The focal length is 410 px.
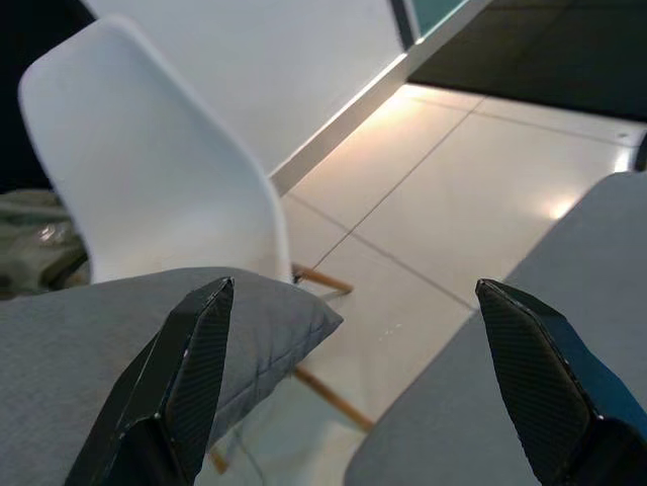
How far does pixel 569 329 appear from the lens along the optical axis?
0.08 m

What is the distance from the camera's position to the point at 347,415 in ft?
2.87

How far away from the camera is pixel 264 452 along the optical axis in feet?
2.92

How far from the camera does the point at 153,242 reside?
0.80 meters

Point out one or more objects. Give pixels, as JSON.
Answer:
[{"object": "pillow", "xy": [91, 339]}]

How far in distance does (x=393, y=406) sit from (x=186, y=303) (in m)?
0.41

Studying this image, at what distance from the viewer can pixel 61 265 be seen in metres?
0.94

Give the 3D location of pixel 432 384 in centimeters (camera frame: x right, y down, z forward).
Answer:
(12.2, 16.5, 46.0)

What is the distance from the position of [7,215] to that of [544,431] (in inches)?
44.17

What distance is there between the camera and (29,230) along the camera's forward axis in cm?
92.5

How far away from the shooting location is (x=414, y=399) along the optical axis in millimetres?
457

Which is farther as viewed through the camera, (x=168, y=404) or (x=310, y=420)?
(x=310, y=420)

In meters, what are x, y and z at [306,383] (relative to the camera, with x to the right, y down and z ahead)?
(-0.040, 0.340, 0.957)

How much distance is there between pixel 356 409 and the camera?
88.1cm

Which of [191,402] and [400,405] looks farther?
[400,405]

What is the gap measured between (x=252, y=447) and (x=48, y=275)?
60.1 centimetres

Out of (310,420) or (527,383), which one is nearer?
(527,383)

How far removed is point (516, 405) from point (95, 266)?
0.89m
